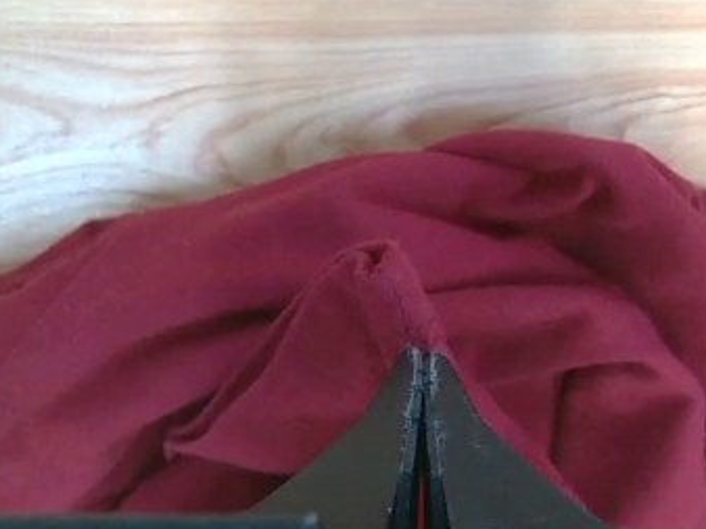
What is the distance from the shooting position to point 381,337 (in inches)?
6.77

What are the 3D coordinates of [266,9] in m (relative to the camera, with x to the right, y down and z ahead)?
(-0.021, -0.063, 0.206)

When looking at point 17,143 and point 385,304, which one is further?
point 17,143

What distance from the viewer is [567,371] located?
204 millimetres

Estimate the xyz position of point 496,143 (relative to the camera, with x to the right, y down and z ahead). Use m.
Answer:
(0.035, -0.029, 0.197)

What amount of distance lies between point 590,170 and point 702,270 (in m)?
0.037

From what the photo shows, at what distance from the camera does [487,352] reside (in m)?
0.191

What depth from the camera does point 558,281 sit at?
0.643 feet

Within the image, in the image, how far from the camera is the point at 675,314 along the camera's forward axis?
19.5cm

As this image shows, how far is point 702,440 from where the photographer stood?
0.643 ft

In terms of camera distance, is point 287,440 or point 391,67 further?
point 391,67

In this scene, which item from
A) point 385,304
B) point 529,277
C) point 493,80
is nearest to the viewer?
point 385,304

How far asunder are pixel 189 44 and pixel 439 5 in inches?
2.54

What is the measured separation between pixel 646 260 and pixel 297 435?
0.093 meters

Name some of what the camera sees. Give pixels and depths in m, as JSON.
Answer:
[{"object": "maroon cloth", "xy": [623, 308], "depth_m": 0.191}]

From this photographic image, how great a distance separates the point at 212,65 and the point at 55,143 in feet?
0.139

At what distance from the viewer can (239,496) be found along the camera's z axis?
190mm

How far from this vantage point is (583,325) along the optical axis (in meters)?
0.187
